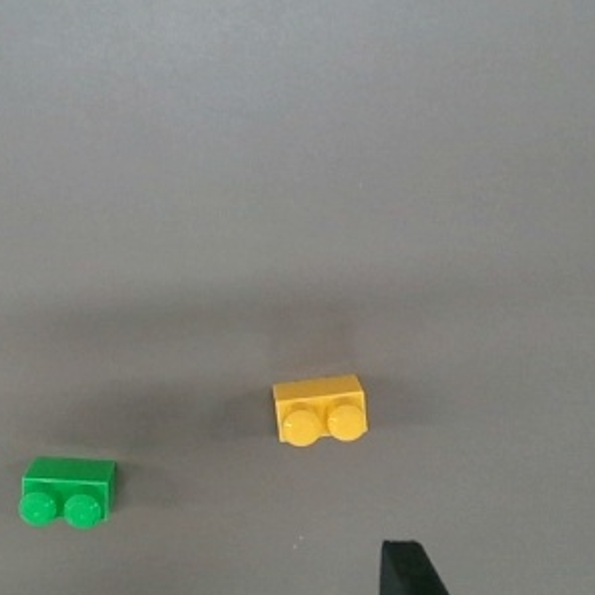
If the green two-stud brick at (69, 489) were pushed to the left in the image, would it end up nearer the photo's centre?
no
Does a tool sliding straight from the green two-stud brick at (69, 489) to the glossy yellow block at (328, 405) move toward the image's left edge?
no
